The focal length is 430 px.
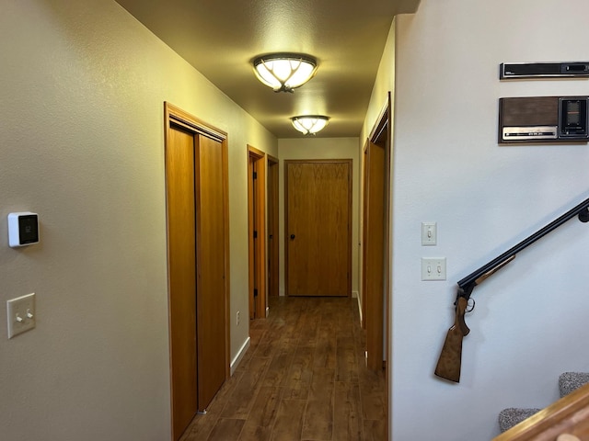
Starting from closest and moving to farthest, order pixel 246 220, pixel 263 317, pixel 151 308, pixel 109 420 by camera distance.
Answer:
pixel 109 420, pixel 151 308, pixel 246 220, pixel 263 317

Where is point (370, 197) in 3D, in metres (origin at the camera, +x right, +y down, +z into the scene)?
(0.60, -0.19, 3.38)

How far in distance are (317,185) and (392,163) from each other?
400 cm

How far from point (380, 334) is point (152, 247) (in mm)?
2147

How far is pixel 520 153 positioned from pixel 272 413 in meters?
2.17

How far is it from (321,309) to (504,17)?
4142mm

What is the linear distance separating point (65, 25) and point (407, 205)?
150cm

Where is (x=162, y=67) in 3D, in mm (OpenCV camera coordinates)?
(-669, -777, 2162)

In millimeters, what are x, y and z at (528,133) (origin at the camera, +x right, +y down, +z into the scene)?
(1036, -385, 1887)

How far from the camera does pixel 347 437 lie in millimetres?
2543

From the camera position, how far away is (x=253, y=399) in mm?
3049

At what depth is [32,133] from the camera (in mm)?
1271

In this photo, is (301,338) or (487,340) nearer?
(487,340)

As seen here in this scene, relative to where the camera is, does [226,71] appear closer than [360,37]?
No

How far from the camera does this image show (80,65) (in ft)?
4.95

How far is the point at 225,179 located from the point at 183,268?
0.93 metres

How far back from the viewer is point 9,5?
119 cm

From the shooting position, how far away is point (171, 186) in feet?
7.73

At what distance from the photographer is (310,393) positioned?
10.2ft

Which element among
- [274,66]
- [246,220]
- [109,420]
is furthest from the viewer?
[246,220]

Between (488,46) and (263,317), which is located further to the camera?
(263,317)

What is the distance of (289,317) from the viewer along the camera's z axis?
5098mm

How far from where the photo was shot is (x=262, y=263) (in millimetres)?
5035
